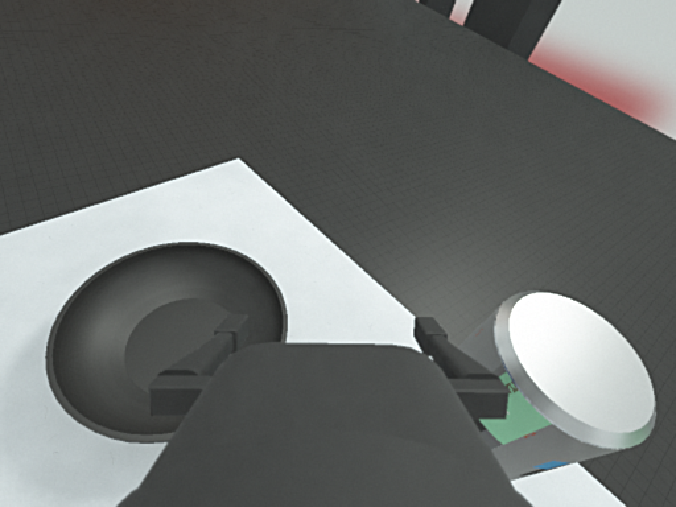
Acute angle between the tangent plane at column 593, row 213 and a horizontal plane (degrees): 0
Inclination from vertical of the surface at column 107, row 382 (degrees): 59
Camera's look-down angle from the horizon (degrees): 47
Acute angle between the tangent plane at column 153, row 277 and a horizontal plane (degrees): 40
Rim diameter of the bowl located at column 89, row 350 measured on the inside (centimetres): 12.3
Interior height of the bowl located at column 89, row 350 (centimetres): 2.9
